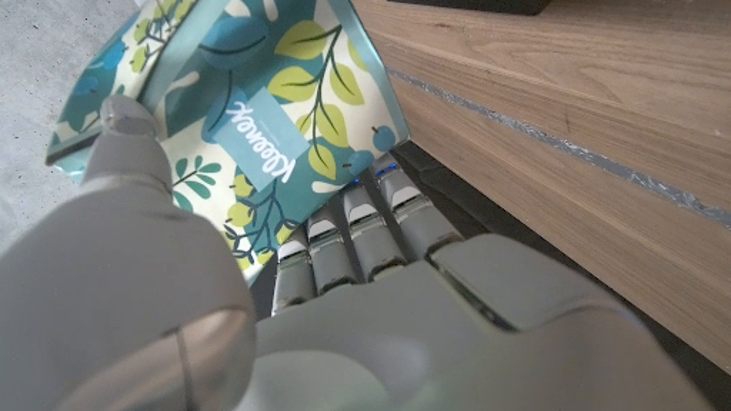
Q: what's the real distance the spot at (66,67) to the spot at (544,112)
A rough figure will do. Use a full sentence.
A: From the spot at (66,67) to the spot at (544,112) it is 102 centimetres.
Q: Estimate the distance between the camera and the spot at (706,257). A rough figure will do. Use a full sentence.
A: The camera sees the spot at (706,257) at a depth of 32 centimetres.
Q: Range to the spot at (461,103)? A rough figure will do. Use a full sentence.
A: The scene depth at the spot at (461,103) is 50 centimetres.
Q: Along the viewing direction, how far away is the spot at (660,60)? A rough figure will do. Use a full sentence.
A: The spot at (660,60) lies at roughly 23 centimetres from the camera.
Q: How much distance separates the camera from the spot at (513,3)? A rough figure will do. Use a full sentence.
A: The spot at (513,3) has a depth from the camera of 17 centimetres.
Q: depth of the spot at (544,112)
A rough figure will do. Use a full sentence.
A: The camera sees the spot at (544,112) at a depth of 36 centimetres.
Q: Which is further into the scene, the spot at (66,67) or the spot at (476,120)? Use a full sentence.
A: Between the spot at (66,67) and the spot at (476,120), the one lying at greater depth is the spot at (66,67).
